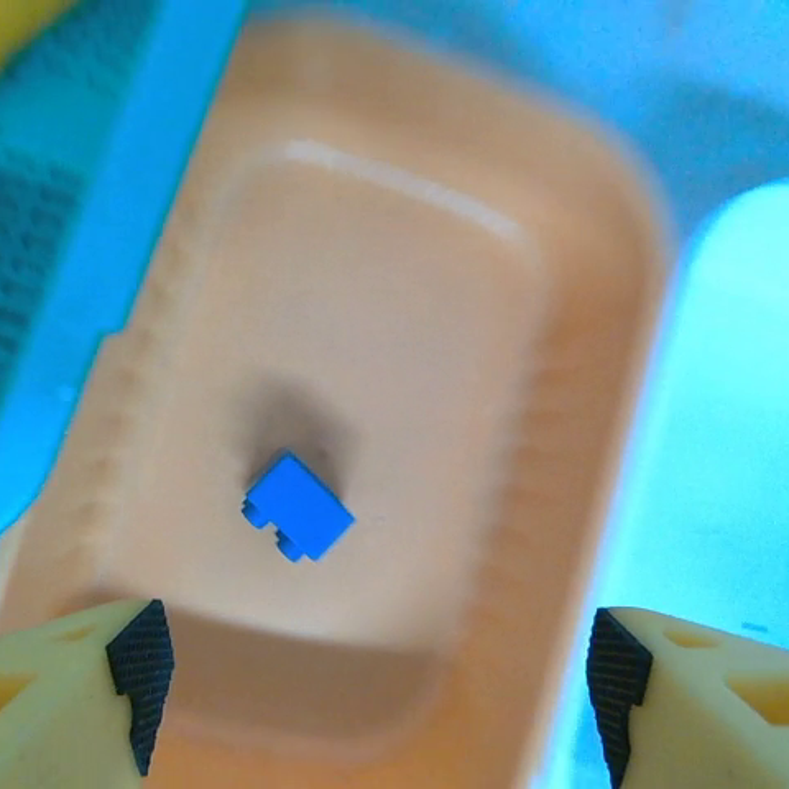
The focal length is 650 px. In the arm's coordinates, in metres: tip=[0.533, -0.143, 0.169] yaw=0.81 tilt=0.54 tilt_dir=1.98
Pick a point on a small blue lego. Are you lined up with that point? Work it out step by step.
Small blue lego: at (290, 500)
Spot straight below the gripper: (296, 520)
Error right in the picture ≈ -0.003 m
Error up in the picture ≈ 0.007 m
Picture right, in the arm's axes = (cos(yaw), sin(yaw)) = (cos(0.81), sin(0.81)) = (0.689, 0.724)
Picture up, in the arm's axes = (-sin(yaw), cos(yaw)) = (-0.724, 0.689)
Move = error right × picture right + error up × picture up = -0.003 × (0.689, 0.724) + 0.007 × (-0.724, 0.689) = (-0.007, 0.003) m
Goal = tip + move = (0.533, -0.143) + (-0.007, 0.003) = (0.526, -0.140) m
Distance to move = √((-0.007)² + 0.003²) = 0.008 m
Lined up (within 0.02 m)? 0.008 < 0.02, so yes
